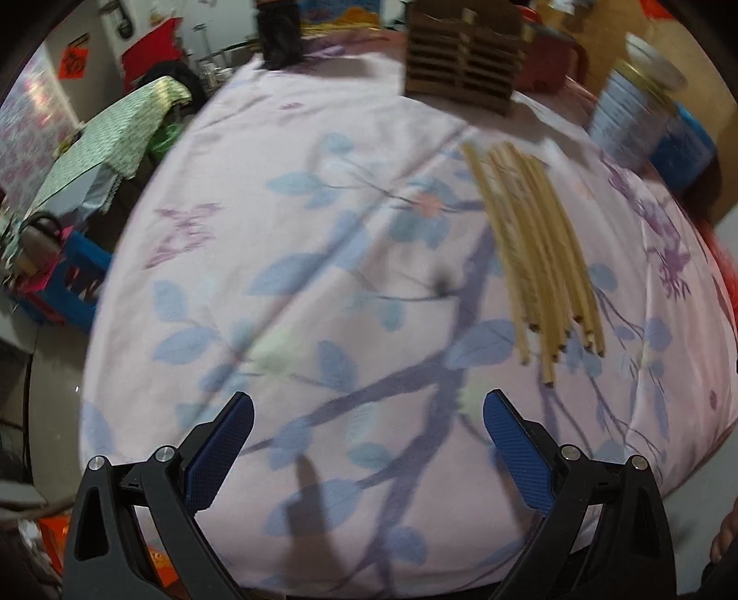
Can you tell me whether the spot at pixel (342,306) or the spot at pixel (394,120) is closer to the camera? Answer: spot at pixel (342,306)
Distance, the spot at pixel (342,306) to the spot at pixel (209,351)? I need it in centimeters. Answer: 8.7
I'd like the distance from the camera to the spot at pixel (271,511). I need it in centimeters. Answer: 11.8
